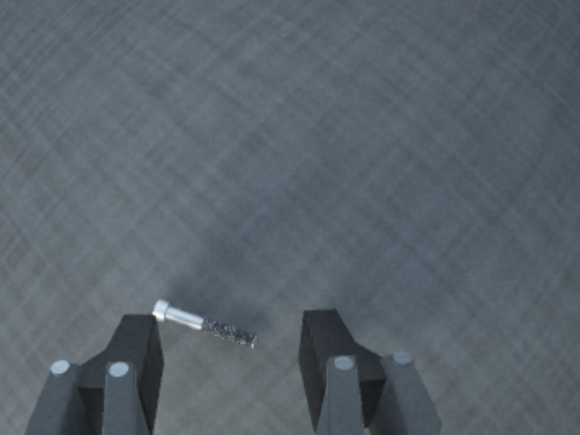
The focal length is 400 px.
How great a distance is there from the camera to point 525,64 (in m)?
0.143

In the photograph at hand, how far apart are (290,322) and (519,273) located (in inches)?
3.34

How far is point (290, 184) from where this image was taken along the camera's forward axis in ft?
0.444

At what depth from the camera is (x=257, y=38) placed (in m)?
0.148

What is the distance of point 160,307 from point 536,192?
0.470 feet

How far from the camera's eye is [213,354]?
12.4 centimetres

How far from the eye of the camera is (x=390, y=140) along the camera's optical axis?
0.451 feet

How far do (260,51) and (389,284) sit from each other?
10.0 centimetres

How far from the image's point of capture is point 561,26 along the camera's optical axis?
148 millimetres

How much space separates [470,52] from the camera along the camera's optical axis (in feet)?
0.474

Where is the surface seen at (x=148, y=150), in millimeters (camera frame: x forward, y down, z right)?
(140, -26, -52)

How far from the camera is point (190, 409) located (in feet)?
0.395

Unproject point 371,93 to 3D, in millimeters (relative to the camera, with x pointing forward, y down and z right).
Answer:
(141, -46, 31)

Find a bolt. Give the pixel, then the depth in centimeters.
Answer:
[202, 323], 12.0 centimeters
